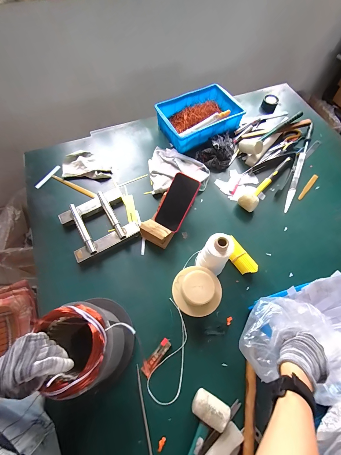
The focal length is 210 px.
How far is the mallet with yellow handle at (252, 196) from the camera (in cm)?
70.7
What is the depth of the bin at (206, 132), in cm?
81.6
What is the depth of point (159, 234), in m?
0.59
